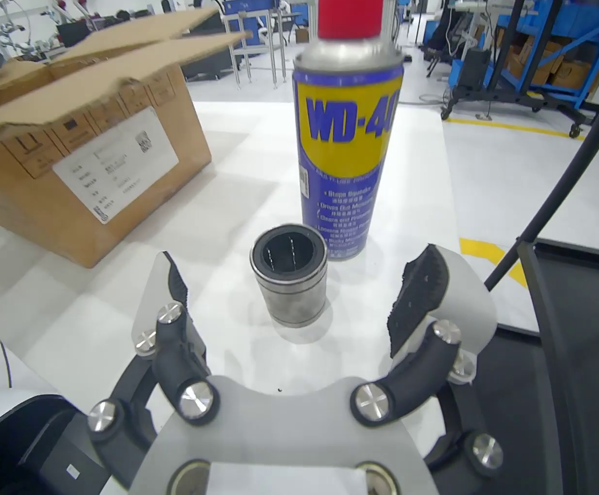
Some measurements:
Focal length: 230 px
Query: How far off is the point at x=499, y=278 from whoever took this picture (millimetres)? No need to be exact.
Result: 551
Query: Please report the distance between the lens and the point at x=473, y=174. In millimetres, please. No need to be exact.
Result: 1356
Query: I need to know: is the point at x=287, y=410 nearer the camera than the point at x=60, y=139 is? (Y/N)
Result: Y
Query: Say how far the point at x=120, y=407 is from the point at x=398, y=291. In millimetres, please. No need to be exact.
Result: 196
Query: For this image, determine the depth of the point at x=344, y=124. In millimetres, please. No need to be exact.
Result: 130
Query: Do you think the point at x=398, y=291 or the point at x=120, y=407 is closer to the camera?
Result: point at x=120, y=407
